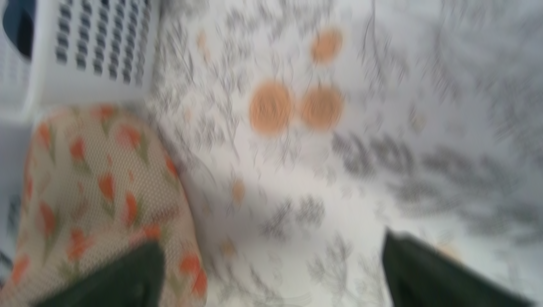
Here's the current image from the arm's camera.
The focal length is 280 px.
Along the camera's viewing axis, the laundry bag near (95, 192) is 23.1cm out.
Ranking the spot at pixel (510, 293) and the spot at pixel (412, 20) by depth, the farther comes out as the spot at pixel (412, 20).
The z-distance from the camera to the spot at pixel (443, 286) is 6.7cm.
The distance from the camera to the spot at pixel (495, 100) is 12.1cm.
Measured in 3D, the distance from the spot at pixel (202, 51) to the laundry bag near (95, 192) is 15.2cm.
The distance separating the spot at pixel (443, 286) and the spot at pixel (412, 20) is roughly 13.2cm.
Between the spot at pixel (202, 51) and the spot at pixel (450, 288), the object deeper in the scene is the spot at pixel (202, 51).
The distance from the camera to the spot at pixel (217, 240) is 22.2cm.
